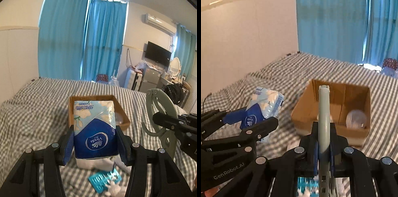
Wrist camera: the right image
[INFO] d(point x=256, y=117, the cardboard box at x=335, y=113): 35.3cm
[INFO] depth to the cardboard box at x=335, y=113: 45.2cm
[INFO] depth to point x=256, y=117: 15.7cm
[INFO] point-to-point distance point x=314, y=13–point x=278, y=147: 111.6cm
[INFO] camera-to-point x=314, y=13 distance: 94.9cm
